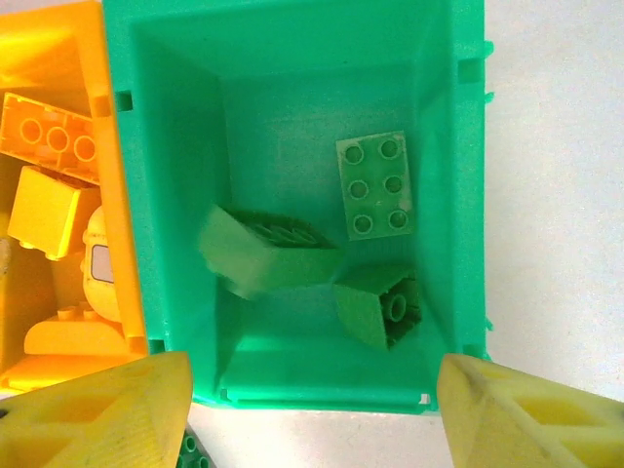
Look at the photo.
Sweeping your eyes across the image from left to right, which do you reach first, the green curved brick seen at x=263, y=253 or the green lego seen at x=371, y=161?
the green curved brick
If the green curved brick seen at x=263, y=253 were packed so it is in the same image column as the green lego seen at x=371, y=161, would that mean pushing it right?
yes
